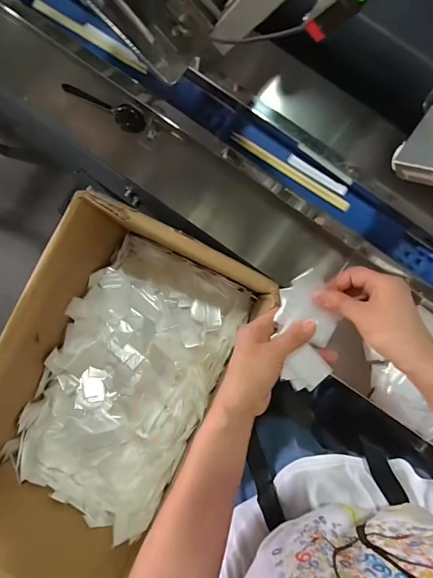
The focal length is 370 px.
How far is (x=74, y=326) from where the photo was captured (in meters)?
0.66

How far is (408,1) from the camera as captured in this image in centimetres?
45.8

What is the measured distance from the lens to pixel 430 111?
1.134 feet

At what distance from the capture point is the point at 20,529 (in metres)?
0.57

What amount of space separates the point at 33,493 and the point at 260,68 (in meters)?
0.78

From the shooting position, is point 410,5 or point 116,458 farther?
point 116,458

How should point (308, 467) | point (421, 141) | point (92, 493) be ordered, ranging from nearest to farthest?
point (421, 141)
point (308, 467)
point (92, 493)

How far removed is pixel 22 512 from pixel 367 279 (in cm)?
62.9

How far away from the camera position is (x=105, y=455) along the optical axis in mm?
660

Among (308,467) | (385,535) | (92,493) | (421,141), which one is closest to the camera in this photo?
(385,535)

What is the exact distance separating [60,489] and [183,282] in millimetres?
420

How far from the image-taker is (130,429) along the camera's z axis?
2.222ft

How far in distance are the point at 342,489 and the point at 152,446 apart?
386 millimetres

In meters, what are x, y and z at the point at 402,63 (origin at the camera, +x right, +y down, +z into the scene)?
(0.250, -0.301, 0.496)

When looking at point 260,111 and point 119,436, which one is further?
point 119,436

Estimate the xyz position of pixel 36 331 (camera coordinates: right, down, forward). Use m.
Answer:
(-0.270, 0.063, 0.556)

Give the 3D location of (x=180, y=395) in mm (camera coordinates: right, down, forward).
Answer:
(-63, 188, 651)

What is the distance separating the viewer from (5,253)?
1.57 m

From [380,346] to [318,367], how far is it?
82 mm

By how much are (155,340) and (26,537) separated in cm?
35.2

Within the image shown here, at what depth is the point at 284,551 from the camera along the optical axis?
10.07 inches

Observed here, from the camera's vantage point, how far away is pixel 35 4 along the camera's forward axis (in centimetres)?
53.9

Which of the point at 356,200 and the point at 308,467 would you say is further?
the point at 356,200
